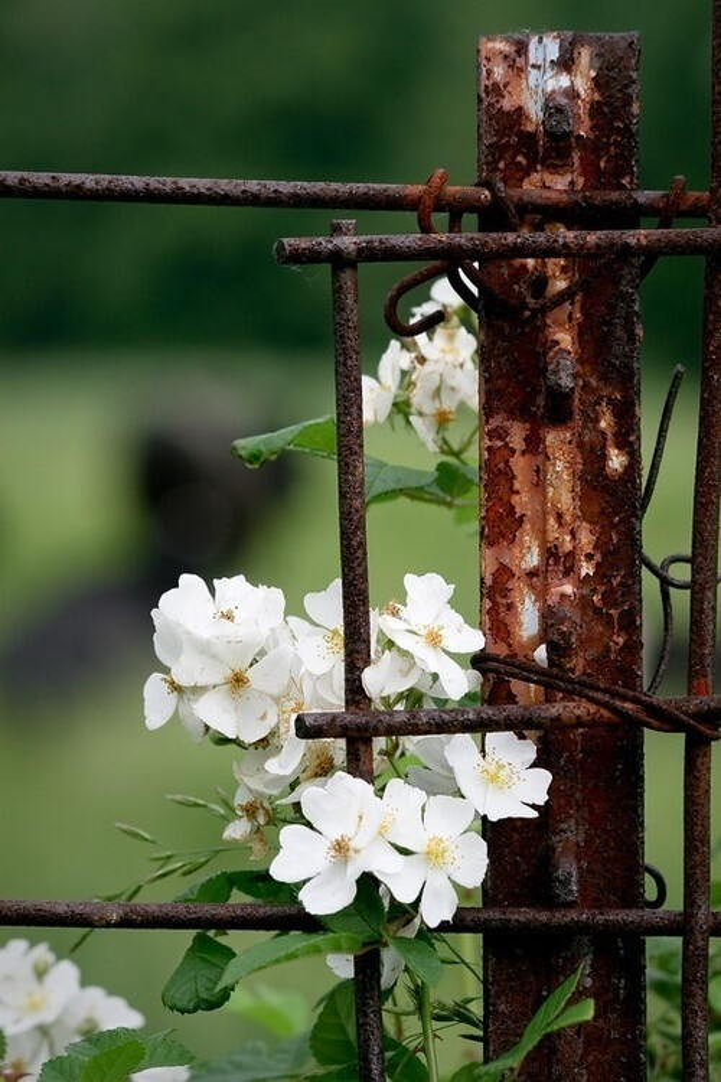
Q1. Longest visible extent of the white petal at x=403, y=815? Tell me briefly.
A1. Maybe 1.5 centimeters.

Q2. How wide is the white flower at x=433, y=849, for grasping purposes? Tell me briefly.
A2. Close to 2.9 centimeters.

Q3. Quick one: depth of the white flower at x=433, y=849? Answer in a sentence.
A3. The camera is 50.0 centimeters from the white flower at x=433, y=849.

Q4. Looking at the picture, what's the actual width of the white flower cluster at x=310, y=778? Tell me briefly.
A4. The white flower cluster at x=310, y=778: about 9.3 centimeters.

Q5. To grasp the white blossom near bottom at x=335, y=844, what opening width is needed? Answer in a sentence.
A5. I'd put it at 3.0 centimeters.

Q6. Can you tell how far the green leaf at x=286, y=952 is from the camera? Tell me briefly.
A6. 48.1 centimeters.

